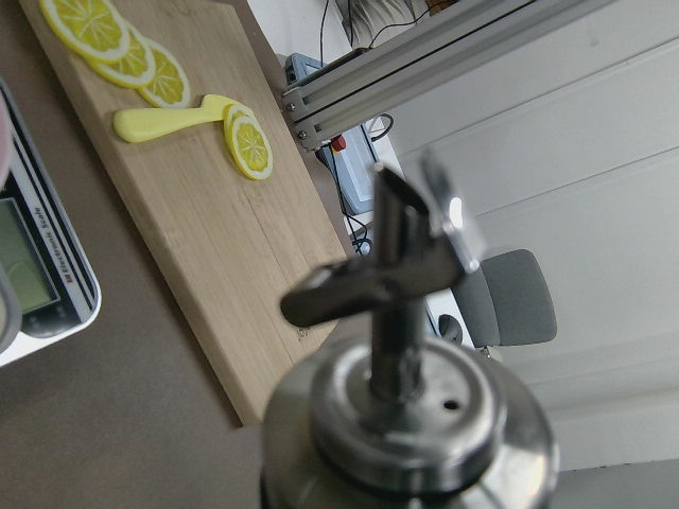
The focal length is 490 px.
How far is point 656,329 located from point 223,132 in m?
2.45

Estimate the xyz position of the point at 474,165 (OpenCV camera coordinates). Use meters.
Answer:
(0.646, -0.420, 2.365)

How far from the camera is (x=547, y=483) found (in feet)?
0.54

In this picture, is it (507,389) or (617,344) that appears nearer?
(507,389)

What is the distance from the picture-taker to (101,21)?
0.32 meters

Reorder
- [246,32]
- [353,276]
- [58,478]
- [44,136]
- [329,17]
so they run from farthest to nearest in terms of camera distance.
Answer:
1. [329,17]
2. [246,32]
3. [44,136]
4. [58,478]
5. [353,276]

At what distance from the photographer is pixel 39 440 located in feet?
0.77

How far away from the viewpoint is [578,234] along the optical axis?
2.27 meters

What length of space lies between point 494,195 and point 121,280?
89.36 inches

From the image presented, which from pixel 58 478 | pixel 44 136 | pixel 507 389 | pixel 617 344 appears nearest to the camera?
pixel 507 389

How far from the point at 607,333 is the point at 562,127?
100.2cm

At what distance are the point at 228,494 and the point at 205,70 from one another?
33.0cm

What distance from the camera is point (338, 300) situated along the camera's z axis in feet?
0.50

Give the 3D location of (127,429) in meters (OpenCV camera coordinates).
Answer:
(-0.119, 0.099, 0.275)

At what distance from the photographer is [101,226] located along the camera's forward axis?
301 millimetres

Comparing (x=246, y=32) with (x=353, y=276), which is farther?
(x=246, y=32)

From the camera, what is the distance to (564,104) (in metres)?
2.12

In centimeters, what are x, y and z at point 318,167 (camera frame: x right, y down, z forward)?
(-2.6, -10.1, 57.3)

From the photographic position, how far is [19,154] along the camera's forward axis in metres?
0.24

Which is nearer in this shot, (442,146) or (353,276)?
(353,276)

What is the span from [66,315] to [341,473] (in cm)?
16.2

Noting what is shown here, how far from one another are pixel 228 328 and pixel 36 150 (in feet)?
0.53

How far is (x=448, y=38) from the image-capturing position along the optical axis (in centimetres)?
47.5
